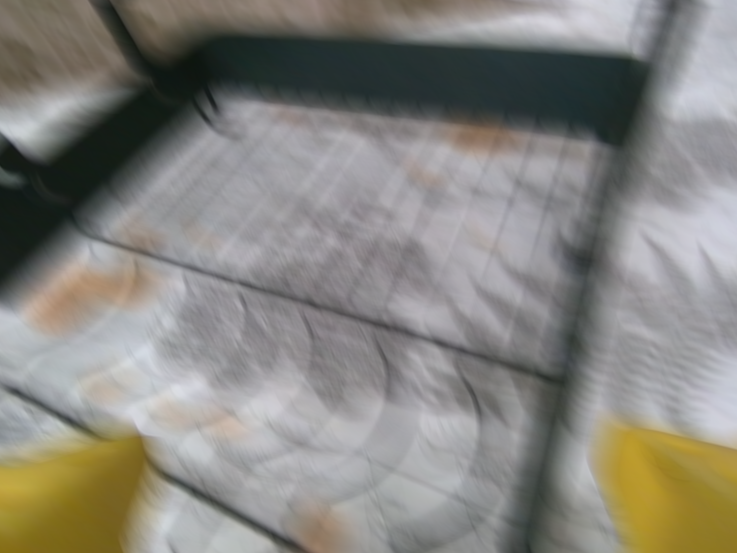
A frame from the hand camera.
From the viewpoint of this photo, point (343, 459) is 189 millimetres away.
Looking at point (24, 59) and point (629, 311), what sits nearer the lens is point (629, 311).
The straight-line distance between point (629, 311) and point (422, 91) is 172 millimetres.
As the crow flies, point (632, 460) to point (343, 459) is 129 millimetres.
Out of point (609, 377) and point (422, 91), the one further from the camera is point (422, 91).
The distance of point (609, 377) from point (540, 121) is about 147 millimetres.
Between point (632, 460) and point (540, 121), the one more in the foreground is point (632, 460).
